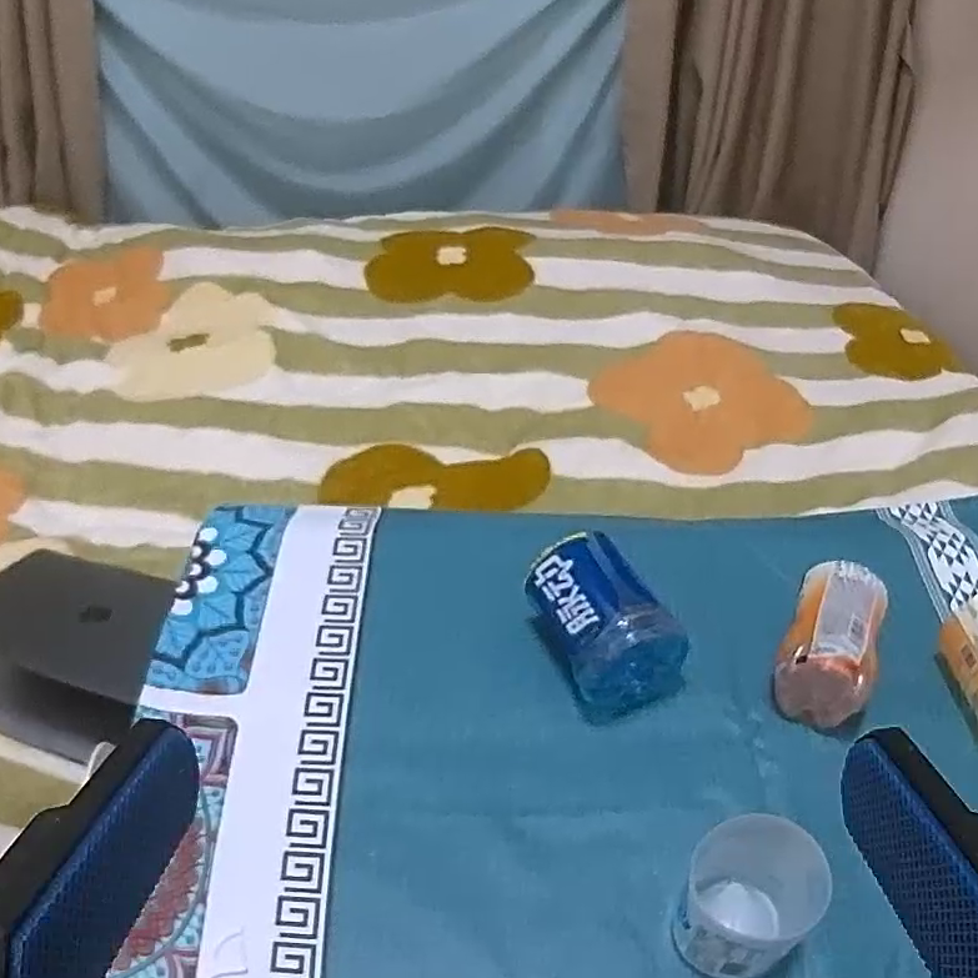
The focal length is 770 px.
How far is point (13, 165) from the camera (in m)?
1.168
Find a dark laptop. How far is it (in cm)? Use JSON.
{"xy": [56, 638], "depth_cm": 56.5}
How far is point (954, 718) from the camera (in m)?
0.418
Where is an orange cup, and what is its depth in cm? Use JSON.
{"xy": [831, 645], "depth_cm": 38.8}
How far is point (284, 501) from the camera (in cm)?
81.0
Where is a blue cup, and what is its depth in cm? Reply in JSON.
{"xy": [606, 626], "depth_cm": 39.6}
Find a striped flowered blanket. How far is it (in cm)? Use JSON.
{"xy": [344, 345], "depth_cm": 100.0}
